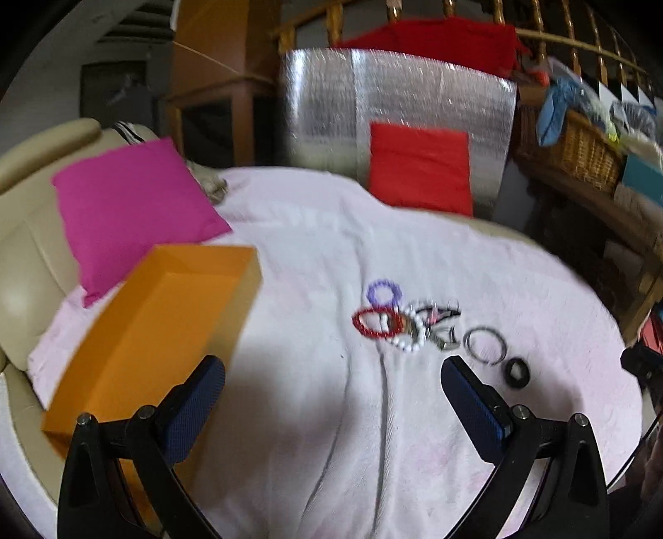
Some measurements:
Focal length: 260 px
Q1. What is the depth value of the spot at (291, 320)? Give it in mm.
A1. 326 mm

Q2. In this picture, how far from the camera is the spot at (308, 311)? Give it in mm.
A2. 340 mm

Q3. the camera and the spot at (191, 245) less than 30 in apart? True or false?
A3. True

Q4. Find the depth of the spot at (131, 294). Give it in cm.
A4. 30.0 cm

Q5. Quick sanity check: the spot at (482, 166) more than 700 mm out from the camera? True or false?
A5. True

